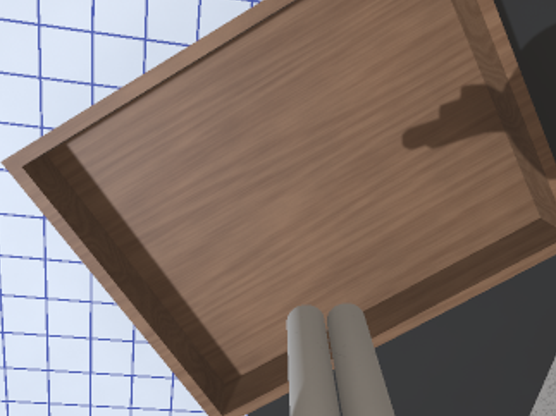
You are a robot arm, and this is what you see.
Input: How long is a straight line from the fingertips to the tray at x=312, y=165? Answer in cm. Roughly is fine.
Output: 13 centimeters from the fingertips.
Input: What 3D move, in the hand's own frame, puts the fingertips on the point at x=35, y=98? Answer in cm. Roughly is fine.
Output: You'd move 13 centimeters left, 4 centimeters up and 13 centimeters forward.
